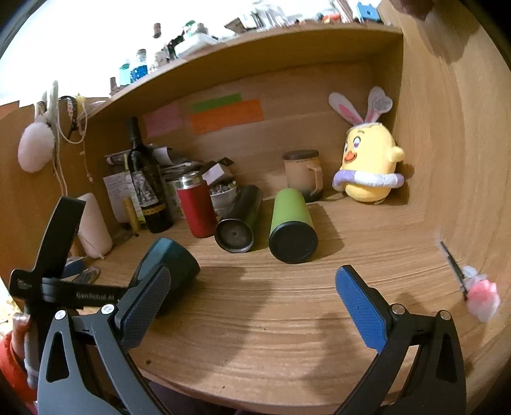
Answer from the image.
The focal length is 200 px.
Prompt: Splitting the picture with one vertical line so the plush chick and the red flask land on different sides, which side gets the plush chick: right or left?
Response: right

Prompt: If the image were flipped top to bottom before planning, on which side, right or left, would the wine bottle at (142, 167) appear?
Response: left

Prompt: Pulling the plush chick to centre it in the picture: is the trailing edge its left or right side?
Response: right

